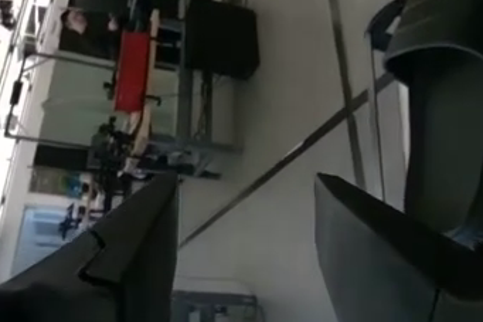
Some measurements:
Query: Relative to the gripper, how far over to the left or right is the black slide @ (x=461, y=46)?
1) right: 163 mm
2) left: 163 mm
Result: 1) right: 163 mm
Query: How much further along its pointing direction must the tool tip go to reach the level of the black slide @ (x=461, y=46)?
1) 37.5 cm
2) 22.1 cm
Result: 2) 22.1 cm
